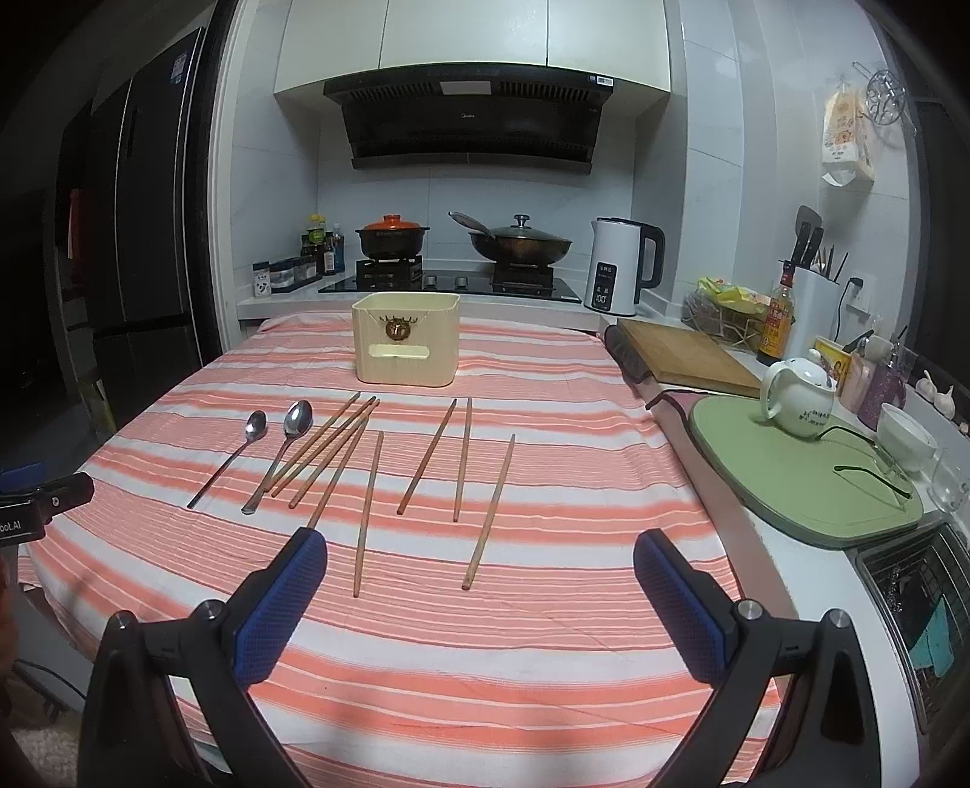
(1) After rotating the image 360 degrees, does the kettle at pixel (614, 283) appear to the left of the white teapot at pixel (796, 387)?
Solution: yes
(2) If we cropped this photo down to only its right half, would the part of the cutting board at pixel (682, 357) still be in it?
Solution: yes
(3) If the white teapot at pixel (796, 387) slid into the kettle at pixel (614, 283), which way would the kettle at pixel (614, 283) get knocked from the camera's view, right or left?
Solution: left
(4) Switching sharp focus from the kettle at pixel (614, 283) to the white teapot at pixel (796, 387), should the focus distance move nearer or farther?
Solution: nearer
